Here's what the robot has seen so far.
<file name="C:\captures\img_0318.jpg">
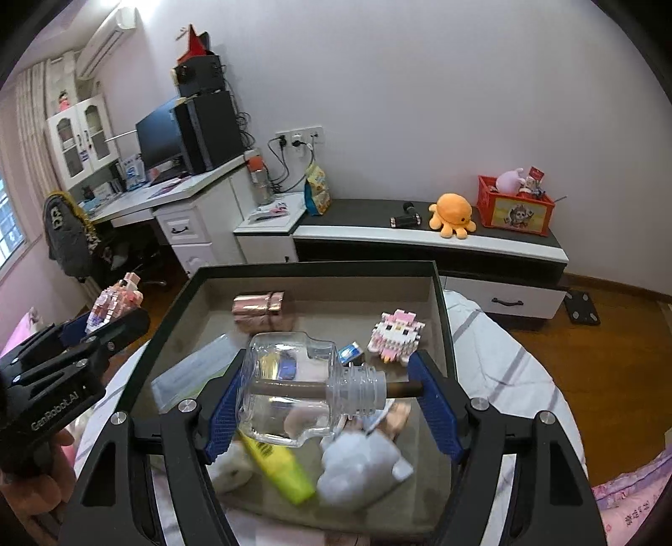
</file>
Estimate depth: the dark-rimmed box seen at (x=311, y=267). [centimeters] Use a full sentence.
The depth of the dark-rimmed box seen at (x=311, y=267) is 27.2 cm.
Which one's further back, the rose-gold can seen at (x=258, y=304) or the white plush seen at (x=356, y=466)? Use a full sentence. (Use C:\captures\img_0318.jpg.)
Comparing the white plush seen at (x=356, y=466) and the rose-gold can seen at (x=258, y=304), the more distant object is the rose-gold can.
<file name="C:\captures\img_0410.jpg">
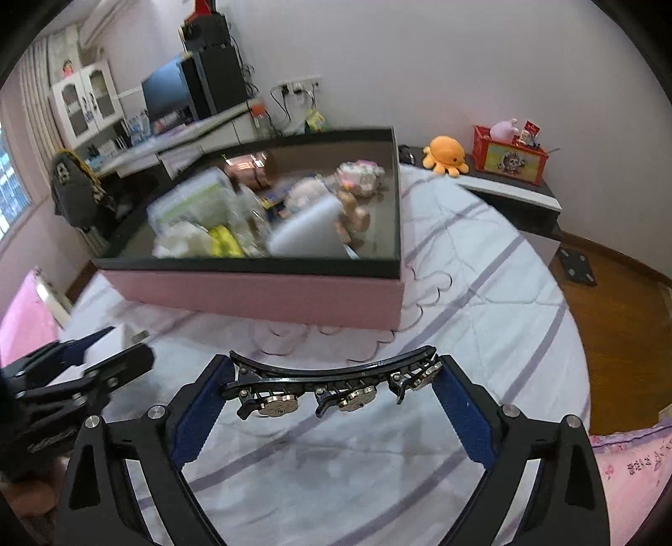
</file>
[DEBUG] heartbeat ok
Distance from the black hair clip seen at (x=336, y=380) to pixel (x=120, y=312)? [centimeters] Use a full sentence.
The distance of pixel (x=120, y=312) from the black hair clip seen at (x=336, y=380) is about 25.2 cm.
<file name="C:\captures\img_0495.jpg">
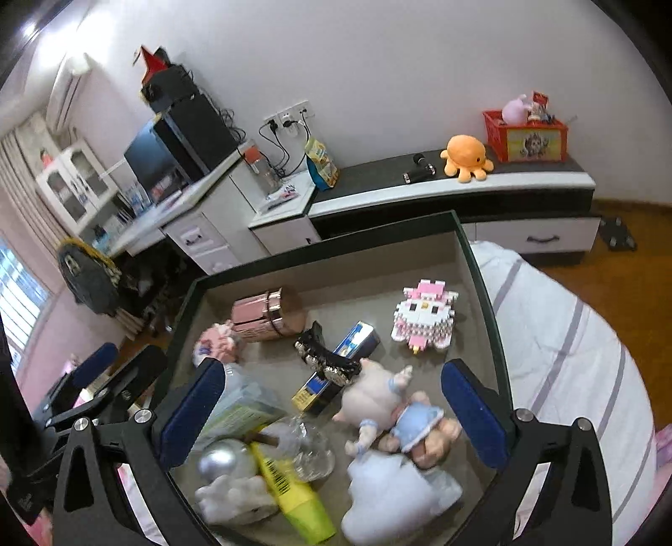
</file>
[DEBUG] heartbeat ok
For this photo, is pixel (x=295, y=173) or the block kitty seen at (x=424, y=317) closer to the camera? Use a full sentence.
Looking at pixel (x=295, y=173) and the block kitty seen at (x=424, y=317), the camera sits closer to the block kitty seen at (x=424, y=317).
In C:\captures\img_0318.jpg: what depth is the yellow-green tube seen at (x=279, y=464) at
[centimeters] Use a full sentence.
The camera is separated from the yellow-green tube seen at (x=279, y=464) by 15.5 cm.
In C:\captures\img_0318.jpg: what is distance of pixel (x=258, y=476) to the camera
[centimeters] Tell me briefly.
In camera coordinates, pixel (x=258, y=476) has a depth of 16.1 cm.
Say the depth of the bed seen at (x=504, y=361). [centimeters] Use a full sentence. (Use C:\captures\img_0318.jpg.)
From the lens, the bed seen at (x=504, y=361) is about 20.1 cm away.
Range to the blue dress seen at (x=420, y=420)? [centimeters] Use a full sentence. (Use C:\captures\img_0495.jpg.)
By my estimate, the blue dress seen at (x=420, y=420) is 12.2 cm from the camera.
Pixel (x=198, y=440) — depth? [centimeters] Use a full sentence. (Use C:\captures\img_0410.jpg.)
The estimated depth of pixel (x=198, y=440) from the camera is 6.9 cm.
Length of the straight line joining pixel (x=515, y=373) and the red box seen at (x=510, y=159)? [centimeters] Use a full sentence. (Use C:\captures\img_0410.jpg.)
Pixel (x=515, y=373) and the red box seen at (x=510, y=159) are 108.9 cm apart.
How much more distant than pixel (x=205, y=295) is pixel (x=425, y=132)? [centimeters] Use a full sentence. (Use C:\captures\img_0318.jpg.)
Seen from the camera, pixel (x=425, y=132) lies further off than pixel (x=205, y=295) by about 62.1 cm.
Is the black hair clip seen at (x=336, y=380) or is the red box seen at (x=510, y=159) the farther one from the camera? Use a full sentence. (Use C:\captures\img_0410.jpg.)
Of the two, the black hair clip seen at (x=336, y=380) and the red box seen at (x=510, y=159), the farther is the red box.
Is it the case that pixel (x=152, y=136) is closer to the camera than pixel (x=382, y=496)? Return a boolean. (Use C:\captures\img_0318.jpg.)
False
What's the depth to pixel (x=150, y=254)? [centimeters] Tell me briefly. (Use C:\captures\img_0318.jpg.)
Measured from the camera, pixel (x=150, y=254) is 146.6 cm away.
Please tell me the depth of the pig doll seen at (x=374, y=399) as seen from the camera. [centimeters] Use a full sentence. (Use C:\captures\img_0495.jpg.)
The pig doll seen at (x=374, y=399) sits 13.2 cm from the camera.
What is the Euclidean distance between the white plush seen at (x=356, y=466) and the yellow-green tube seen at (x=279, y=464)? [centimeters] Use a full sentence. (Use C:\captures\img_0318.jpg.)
The Euclidean distance from the white plush seen at (x=356, y=466) to the yellow-green tube seen at (x=279, y=464) measures 6.7 cm.
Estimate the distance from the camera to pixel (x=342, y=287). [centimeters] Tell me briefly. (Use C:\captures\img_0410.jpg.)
The camera is separated from pixel (x=342, y=287) by 13.7 cm.
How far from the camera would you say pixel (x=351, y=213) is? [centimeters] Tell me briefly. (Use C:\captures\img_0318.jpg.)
In camera coordinates, pixel (x=351, y=213) has a depth of 112.9 cm.
